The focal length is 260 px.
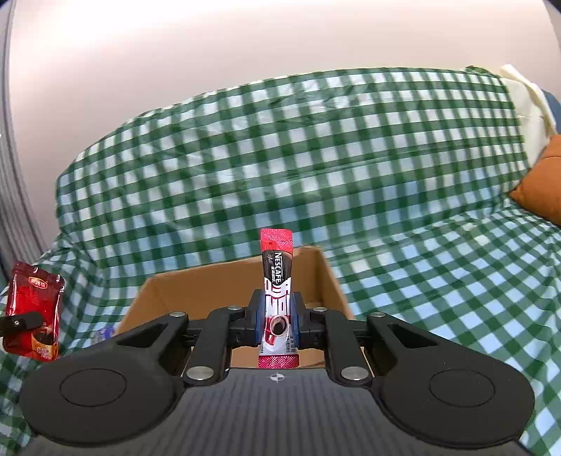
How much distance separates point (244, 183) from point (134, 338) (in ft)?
1.696

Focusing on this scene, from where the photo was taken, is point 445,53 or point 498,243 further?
point 445,53

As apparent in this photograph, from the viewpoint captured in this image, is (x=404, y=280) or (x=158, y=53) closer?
(x=404, y=280)

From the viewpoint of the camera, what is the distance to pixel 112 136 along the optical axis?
0.556 m

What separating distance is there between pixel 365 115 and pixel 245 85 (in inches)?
11.51

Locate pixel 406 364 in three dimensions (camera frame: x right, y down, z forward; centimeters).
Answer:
(3.2, 3.2, 5.4)

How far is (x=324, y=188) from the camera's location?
56.6 cm

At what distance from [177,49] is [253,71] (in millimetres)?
250

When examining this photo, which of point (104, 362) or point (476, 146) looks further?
point (476, 146)

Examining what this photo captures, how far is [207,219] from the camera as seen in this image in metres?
0.576

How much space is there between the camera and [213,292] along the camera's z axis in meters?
0.406

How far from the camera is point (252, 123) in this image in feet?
1.798

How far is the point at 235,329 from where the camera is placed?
94 mm

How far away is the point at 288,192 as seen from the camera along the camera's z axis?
1.861 feet

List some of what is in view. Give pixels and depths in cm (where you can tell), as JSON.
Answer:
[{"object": "cardboard box", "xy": [196, 287], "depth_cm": 40.1}, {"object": "orange cushion", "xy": [541, 182]}]

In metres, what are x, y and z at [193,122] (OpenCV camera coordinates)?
(-0.199, -0.261, 0.541)

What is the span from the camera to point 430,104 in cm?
53.3

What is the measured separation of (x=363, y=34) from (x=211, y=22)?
45.6 centimetres
